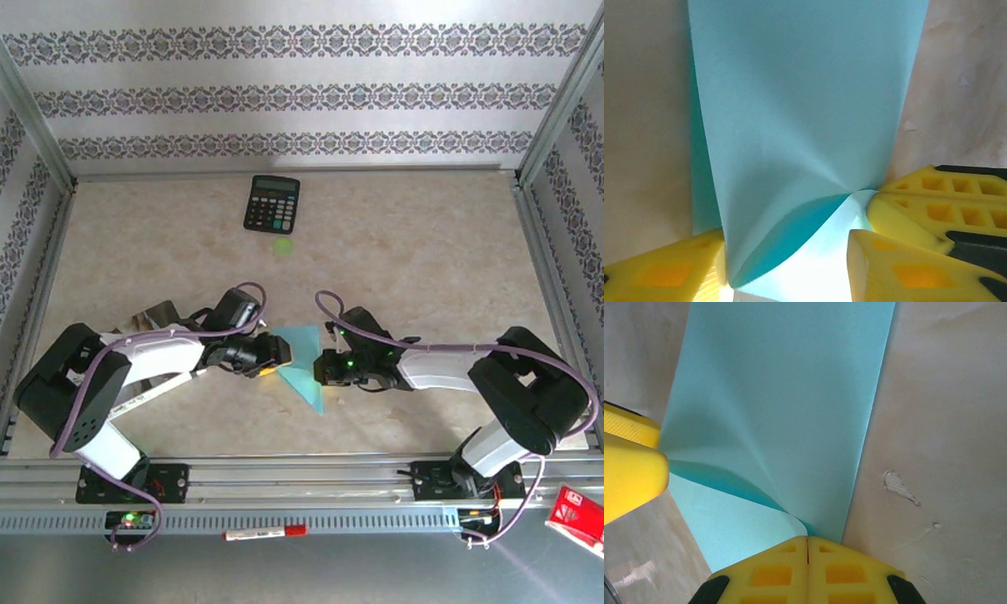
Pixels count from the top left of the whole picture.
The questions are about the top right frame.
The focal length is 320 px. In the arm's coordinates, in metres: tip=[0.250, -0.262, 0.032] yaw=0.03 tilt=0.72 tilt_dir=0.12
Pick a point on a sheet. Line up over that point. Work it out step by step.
Sheet: at (803, 78)
Where the gripper would land: (759, 216)
Error right in the picture: about 0.019 m
Error up in the picture: about 0.043 m
Picture right, in the arm's axes = (cos(yaw), sin(yaw)) = (cos(0.03), sin(0.03)) = (1.000, 0.030)
Picture up, in the arm's axes = (-sin(yaw), cos(yaw)) = (-0.030, 1.000)
Move = error right * picture right + error up * picture up = 0.019 * (1.000, 0.030) + 0.043 * (-0.030, 1.000) = (0.018, 0.044) m
New position = tip + move = (0.250, -0.262) + (0.018, 0.044) = (0.268, -0.218) m
Length of the move = sqrt(0.018^2 + 0.044^2) = 0.048 m
Already lined up (within 0.02 m)? 0.048 >= 0.02, so no
